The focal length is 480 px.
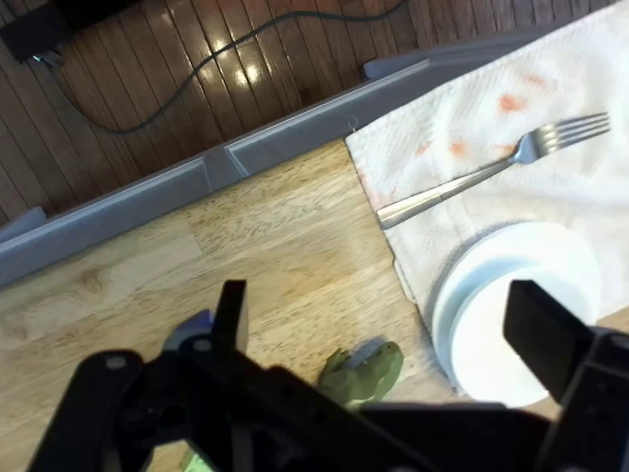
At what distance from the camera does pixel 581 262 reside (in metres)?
0.446

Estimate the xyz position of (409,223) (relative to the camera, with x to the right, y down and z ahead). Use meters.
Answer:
(0.080, -0.011, 0.410)

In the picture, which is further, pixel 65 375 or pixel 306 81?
pixel 306 81

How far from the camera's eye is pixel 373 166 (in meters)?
0.390

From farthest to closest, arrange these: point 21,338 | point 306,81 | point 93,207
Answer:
1. point 306,81
2. point 93,207
3. point 21,338

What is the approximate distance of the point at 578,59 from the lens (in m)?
0.402

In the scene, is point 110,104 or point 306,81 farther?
point 306,81

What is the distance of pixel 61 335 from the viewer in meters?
0.373

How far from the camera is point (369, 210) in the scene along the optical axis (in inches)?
15.90

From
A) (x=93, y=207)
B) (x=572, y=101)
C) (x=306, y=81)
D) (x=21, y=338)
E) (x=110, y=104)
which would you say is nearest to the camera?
(x=21, y=338)

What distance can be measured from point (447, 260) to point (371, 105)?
32.5 centimetres

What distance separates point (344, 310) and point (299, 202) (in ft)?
0.353

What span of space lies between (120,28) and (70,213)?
1.802ft

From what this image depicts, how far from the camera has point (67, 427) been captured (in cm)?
8.6

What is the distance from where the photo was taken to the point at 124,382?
98 millimetres

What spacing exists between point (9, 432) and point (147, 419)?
37.2cm

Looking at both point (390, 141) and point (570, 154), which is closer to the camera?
point (390, 141)

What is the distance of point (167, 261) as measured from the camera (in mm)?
376

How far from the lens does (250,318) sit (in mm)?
407

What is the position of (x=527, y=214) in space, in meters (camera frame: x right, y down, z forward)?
(0.184, -0.019, 0.429)

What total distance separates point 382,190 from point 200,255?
15.7 cm

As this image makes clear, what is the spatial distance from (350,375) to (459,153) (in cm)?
20.5

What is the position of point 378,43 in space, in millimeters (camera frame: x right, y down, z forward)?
(168, -510, 1288)
